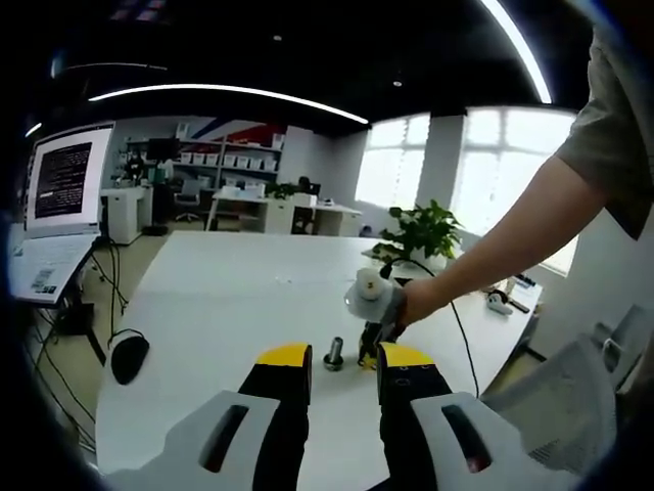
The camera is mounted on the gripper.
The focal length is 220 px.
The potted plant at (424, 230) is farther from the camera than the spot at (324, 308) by 46cm.
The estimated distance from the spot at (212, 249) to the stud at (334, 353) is 72cm.
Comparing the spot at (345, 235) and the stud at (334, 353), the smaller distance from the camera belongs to the stud at (334, 353).
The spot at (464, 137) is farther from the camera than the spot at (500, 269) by 203cm.
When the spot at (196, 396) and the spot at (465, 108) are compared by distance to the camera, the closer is the spot at (196, 396).
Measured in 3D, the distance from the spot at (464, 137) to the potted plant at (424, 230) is 224cm.
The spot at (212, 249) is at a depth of 79cm.
